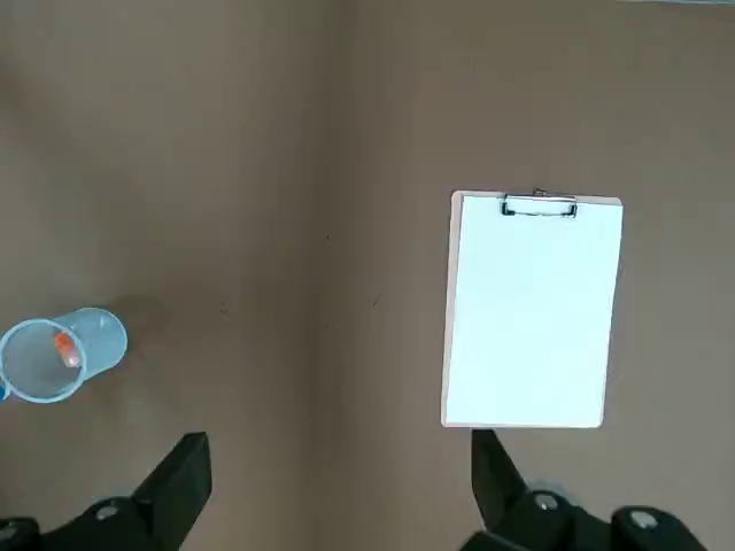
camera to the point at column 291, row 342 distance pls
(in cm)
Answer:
57.1 centimetres.
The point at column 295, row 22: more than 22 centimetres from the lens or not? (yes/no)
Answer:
Yes.
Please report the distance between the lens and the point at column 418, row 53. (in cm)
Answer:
54.7 centimetres.
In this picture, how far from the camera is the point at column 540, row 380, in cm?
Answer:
59.3 centimetres.
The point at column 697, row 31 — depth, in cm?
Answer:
56.2 centimetres.
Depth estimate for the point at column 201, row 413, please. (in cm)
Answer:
57.3 centimetres.
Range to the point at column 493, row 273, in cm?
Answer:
57.7 centimetres.
